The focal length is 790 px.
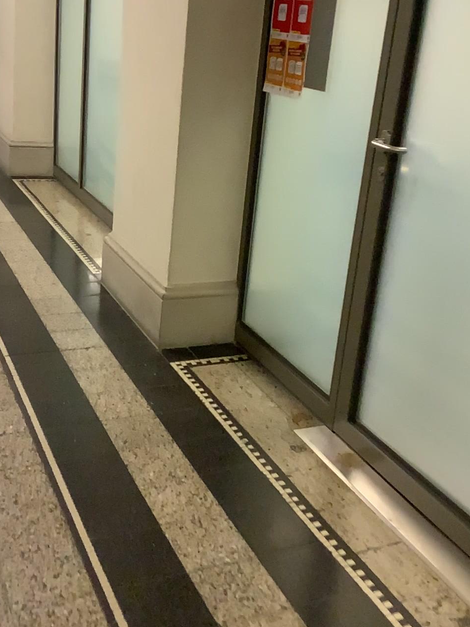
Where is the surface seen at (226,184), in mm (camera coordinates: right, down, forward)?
(-34, -539, 3256)

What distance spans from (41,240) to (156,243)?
60.2 inches

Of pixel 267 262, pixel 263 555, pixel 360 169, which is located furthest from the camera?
pixel 267 262

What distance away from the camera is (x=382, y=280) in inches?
101

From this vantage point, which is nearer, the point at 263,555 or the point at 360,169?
the point at 263,555

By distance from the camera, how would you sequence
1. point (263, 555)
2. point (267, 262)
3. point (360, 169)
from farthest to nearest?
point (267, 262) → point (360, 169) → point (263, 555)

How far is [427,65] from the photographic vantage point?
2259mm

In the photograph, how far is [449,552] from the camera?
223 centimetres

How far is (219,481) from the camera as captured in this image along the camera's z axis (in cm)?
245

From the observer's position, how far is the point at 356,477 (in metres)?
2.54

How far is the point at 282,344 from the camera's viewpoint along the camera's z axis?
316 centimetres

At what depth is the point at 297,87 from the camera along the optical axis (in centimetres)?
291

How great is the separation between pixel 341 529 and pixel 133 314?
1.59 metres

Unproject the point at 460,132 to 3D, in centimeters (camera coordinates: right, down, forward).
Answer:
(62, -50, 215)

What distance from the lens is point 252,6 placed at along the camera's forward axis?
3008 millimetres

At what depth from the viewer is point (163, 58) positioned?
126 inches

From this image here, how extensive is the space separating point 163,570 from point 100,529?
0.23 m

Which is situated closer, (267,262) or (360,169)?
(360,169)

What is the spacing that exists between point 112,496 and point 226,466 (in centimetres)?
40

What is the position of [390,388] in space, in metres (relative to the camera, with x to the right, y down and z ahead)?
(0.50, 0.24, 2.56)

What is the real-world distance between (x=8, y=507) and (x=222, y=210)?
1.56 meters

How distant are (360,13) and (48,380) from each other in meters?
1.71
